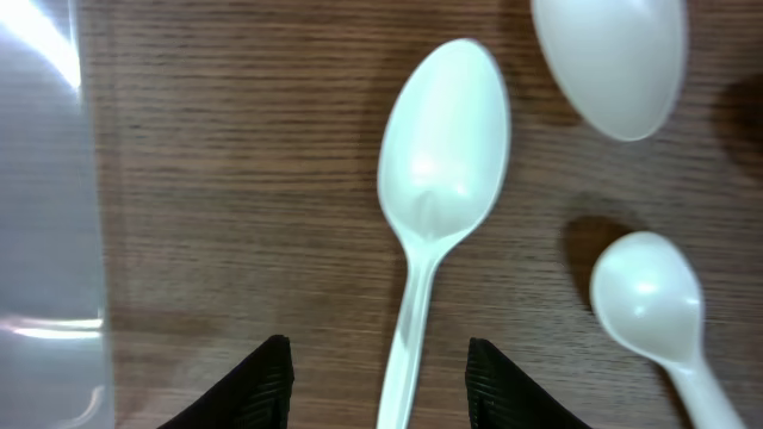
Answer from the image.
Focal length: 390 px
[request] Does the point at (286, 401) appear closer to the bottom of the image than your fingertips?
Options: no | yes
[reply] yes
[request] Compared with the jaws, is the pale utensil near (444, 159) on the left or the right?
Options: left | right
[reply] right
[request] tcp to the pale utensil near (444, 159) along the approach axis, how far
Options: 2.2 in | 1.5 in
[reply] 1.5 in
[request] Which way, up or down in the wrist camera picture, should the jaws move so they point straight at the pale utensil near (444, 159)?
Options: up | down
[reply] up
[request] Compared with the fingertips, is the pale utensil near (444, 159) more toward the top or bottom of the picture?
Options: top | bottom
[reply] top
